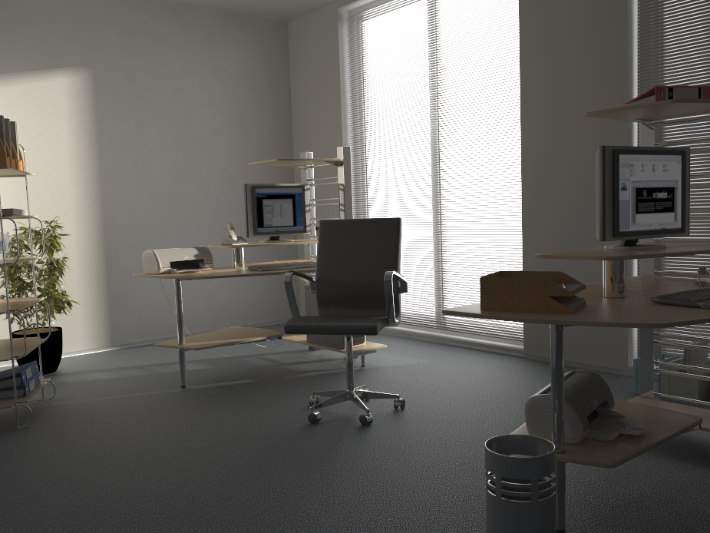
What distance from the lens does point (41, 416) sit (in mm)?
3858

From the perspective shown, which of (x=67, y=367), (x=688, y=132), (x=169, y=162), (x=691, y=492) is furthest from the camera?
(x=169, y=162)

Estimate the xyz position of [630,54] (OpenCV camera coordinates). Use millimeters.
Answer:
(1682, -1290, 4133)

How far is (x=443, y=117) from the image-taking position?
5552 mm

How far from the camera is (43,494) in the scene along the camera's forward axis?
8.99ft

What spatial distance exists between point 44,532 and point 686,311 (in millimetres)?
2298

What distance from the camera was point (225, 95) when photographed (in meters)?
6.40

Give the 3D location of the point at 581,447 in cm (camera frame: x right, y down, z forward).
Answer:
(75, 60, 223)

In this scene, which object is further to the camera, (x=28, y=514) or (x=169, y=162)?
(x=169, y=162)

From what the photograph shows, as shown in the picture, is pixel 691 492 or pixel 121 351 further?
pixel 121 351

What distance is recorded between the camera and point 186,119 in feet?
20.2

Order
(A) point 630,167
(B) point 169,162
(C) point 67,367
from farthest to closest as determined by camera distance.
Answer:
(B) point 169,162 > (C) point 67,367 > (A) point 630,167

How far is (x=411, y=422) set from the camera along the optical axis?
3.49m

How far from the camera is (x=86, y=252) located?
5.65m

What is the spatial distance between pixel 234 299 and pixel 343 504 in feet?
13.8

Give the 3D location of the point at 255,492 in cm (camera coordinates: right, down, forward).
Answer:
(-39, 89, 267)

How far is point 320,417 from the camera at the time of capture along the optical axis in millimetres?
3539

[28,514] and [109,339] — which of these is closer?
[28,514]

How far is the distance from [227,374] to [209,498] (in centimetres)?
211

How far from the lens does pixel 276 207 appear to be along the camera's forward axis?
4.90m

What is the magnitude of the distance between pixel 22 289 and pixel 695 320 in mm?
4377

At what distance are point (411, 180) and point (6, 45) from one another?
3324 millimetres

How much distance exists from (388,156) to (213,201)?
170cm
